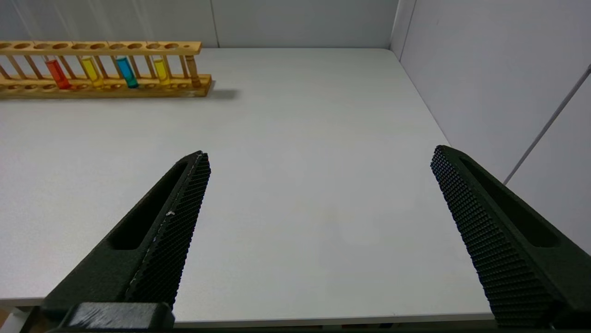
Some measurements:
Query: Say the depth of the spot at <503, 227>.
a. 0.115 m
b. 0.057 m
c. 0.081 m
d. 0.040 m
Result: c
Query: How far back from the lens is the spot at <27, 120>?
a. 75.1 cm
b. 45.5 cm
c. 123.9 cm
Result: b
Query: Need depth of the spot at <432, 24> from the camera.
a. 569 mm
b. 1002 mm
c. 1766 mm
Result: a
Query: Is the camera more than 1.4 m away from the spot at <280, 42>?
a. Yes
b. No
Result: b
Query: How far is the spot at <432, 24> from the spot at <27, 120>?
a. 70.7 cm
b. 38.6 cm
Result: a
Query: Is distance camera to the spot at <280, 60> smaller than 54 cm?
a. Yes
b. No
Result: b
